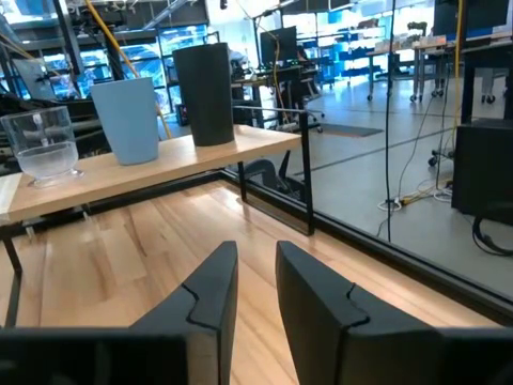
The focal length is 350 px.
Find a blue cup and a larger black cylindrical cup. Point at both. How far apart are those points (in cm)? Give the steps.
Blue cup: at (125, 96), depth ≈ 41.1 cm
Larger black cylindrical cup: at (201, 62), depth ≈ 44.9 cm
Offset across the image ≈ 10.3 cm
Depth offset = 44.9 - 41.1 = 3.8 cm
Total distance = √(offset across the image² + depth offset²) = √(10.3² + 3.8²) = 11.0 cm
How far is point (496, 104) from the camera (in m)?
2.905
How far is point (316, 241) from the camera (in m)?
0.495
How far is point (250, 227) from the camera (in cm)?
56.6
